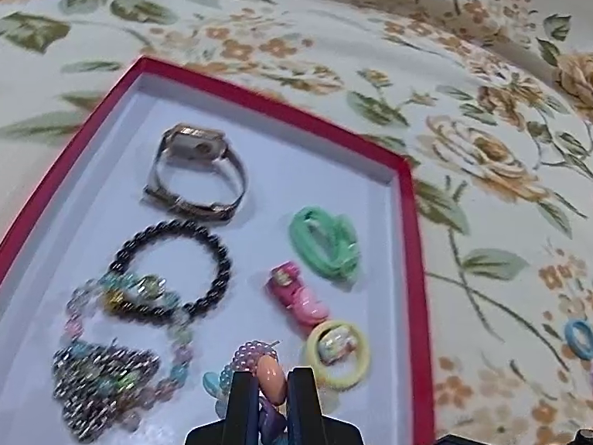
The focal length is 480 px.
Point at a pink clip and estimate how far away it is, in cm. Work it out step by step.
Location: (287, 286)
Opposite edges: (274, 267), (317, 324)
Span in pixels = √((317 - 274)² + (324 - 267)²) = 71 px
Actual span ≈ 3.8 cm
Depth = focal length × actual span / span in pixels = 480 × 3.8 / 71 = 25.7 cm
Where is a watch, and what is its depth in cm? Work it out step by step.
Location: (189, 143)
Opposite edges: (153, 158), (246, 188)
Span in pixels = √((246 - 153)² + (188 - 158)²) = 98 px
Actual span ≈ 6.2 cm
Depth = focal length × actual span / span in pixels = 480 × 6.2 / 98 = 30.4 cm
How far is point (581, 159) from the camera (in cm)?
56.7
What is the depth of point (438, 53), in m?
0.553
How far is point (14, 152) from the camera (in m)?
0.259
